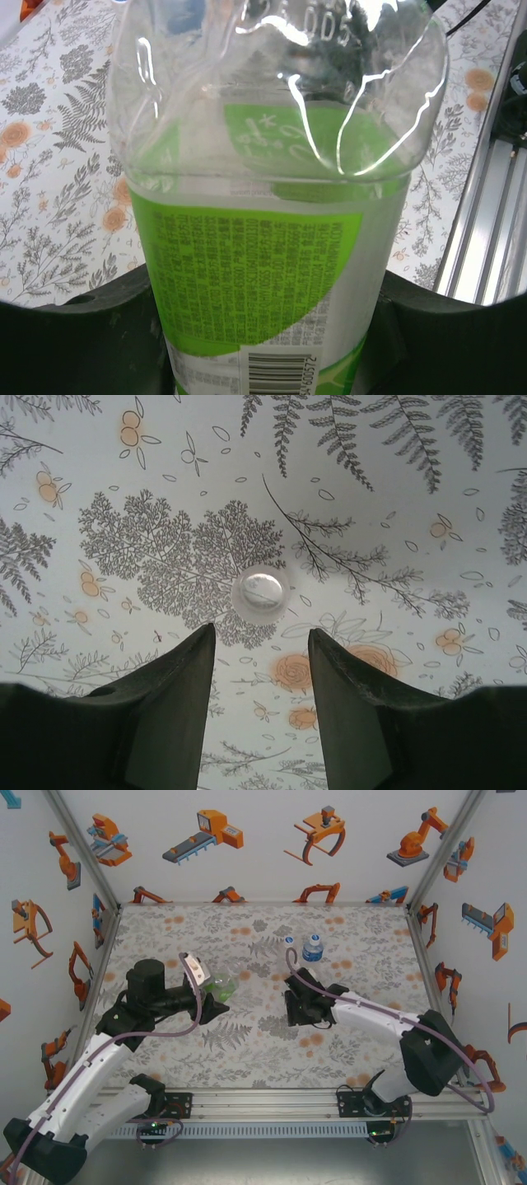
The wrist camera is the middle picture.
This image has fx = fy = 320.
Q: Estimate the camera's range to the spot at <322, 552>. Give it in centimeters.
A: 17.4 cm.
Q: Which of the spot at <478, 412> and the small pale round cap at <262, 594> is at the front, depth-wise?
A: The spot at <478, 412>.
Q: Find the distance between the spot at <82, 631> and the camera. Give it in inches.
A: 8.6 in.
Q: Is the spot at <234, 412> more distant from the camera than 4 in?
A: Yes.
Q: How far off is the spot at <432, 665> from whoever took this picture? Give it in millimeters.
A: 192 mm.
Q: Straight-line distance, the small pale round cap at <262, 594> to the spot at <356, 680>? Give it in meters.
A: 0.110 m.
